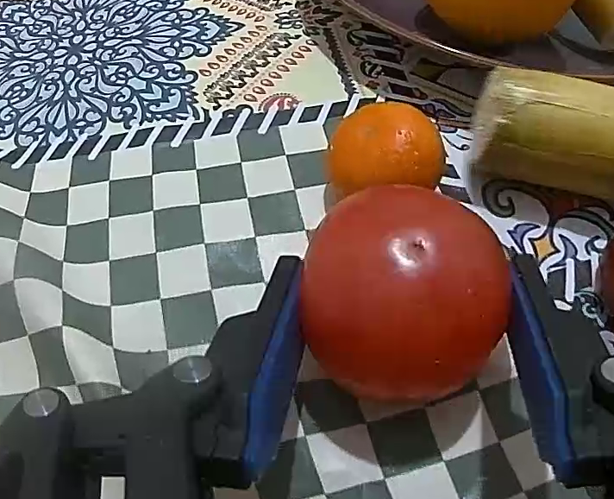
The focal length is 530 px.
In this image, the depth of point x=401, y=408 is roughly 5.1 inches.
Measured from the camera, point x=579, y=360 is 3.2 inches away.
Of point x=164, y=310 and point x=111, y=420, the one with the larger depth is point x=164, y=310.
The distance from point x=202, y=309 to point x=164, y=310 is 0.4 inches.
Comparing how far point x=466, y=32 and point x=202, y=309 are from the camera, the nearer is point x=202, y=309.
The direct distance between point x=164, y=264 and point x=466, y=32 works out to 5.1 inches.
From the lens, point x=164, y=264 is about 6.0 inches away.
